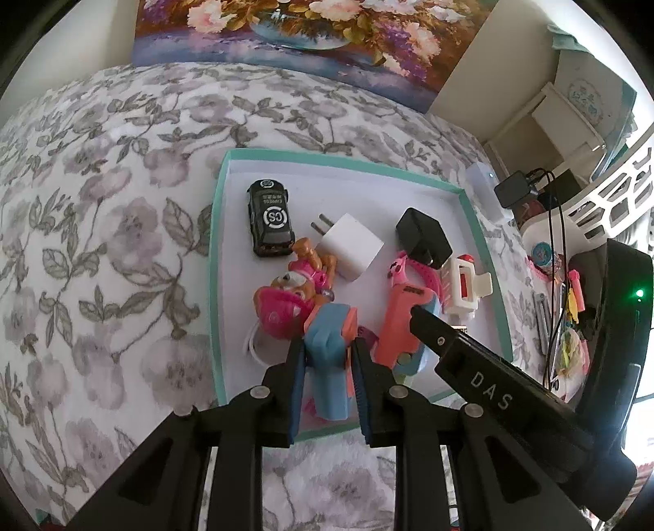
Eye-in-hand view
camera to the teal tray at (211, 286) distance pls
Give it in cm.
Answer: 15.7
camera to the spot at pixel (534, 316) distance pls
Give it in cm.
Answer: 31.6
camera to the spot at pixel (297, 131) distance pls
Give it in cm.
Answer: 26.2
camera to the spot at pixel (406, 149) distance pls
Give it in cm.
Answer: 32.1
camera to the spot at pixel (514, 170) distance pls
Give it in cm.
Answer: 45.9
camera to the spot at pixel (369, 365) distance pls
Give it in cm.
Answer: 9.5
